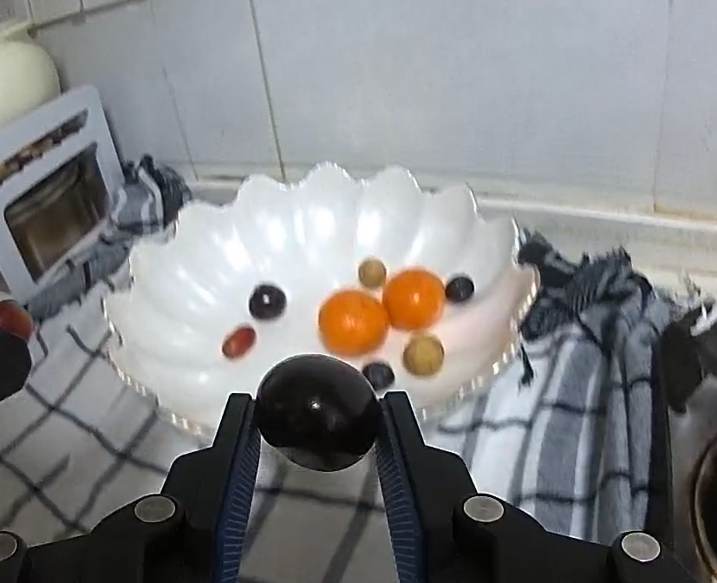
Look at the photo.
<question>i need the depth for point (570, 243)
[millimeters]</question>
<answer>about 433 millimeters</answer>
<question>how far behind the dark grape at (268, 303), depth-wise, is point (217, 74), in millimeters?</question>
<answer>about 65 millimeters</answer>
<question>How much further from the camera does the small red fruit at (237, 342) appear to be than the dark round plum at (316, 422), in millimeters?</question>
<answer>about 257 millimeters</answer>
